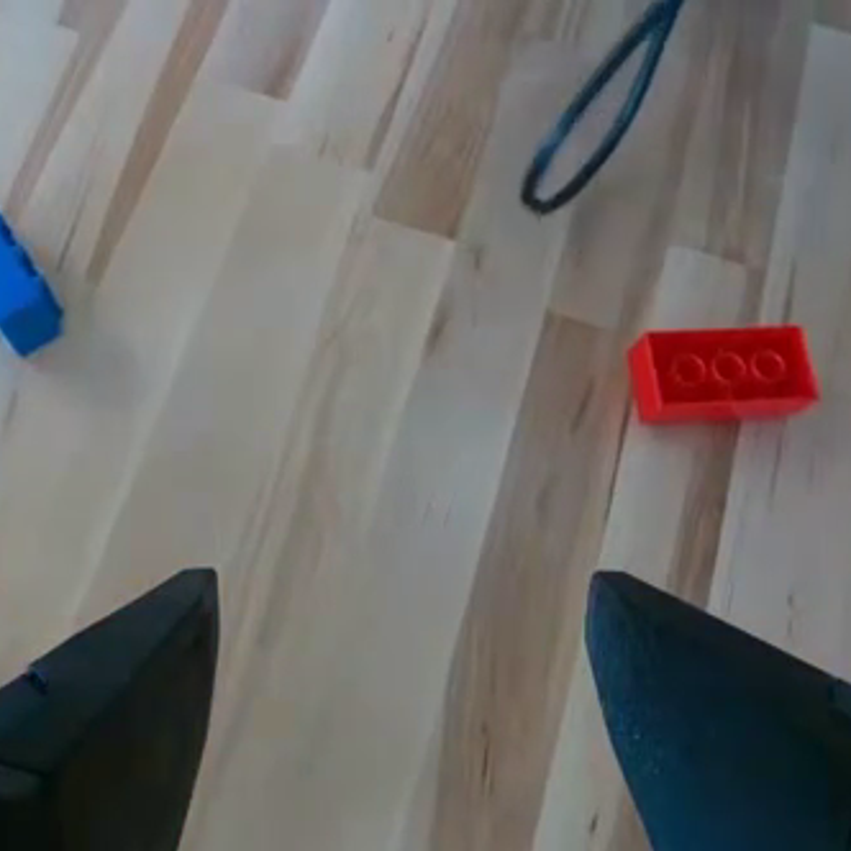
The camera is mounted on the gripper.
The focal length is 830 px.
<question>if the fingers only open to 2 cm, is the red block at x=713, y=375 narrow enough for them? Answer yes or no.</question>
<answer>no</answer>
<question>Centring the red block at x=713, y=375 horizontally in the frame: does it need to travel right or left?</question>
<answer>left</answer>
